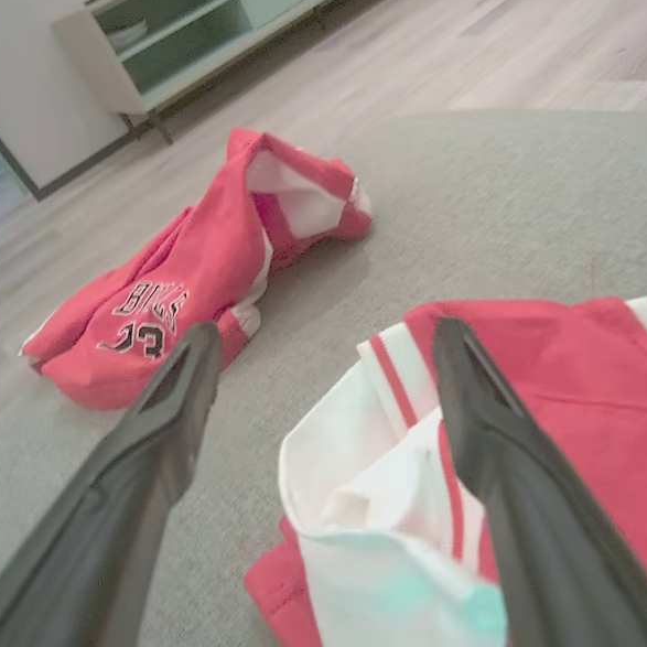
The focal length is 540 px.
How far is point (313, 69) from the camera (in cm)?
201.8
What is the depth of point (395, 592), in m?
0.123
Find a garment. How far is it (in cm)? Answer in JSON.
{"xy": [281, 202], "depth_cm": 28.4}
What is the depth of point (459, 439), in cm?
8.7
